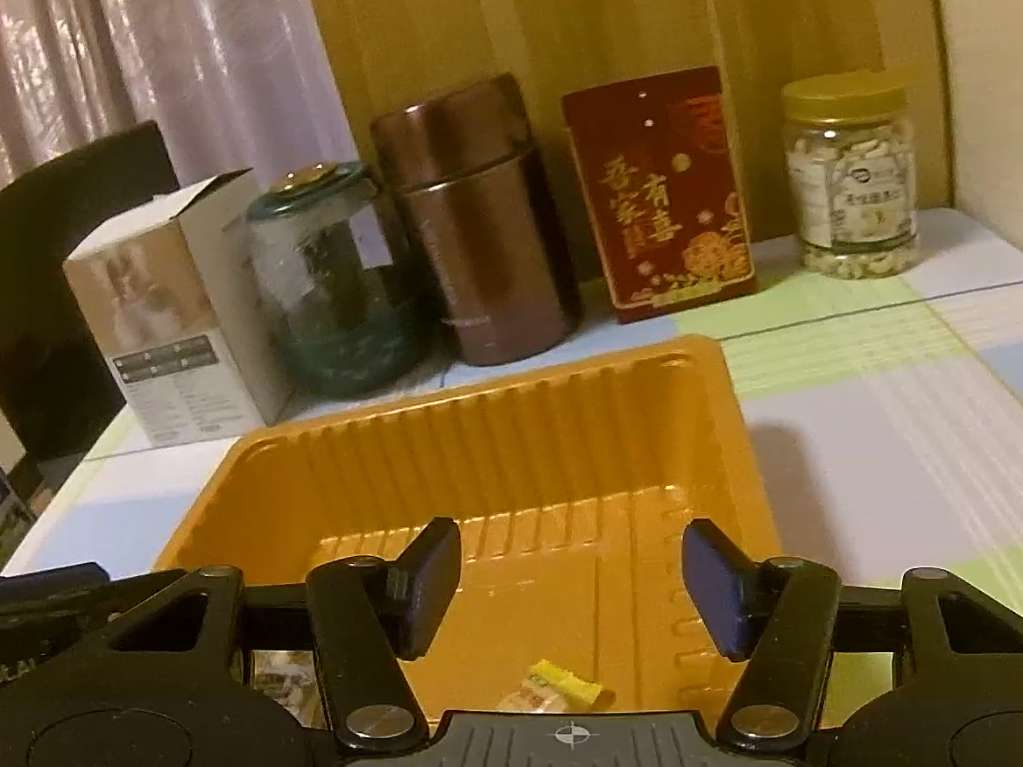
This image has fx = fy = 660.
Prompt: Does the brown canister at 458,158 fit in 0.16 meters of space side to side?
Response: Yes.

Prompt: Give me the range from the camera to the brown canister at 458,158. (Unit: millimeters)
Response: ~405 millimeters.

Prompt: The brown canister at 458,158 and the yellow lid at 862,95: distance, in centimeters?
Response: ~27.5 centimeters.

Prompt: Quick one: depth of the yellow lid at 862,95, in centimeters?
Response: ~38.5 centimeters.

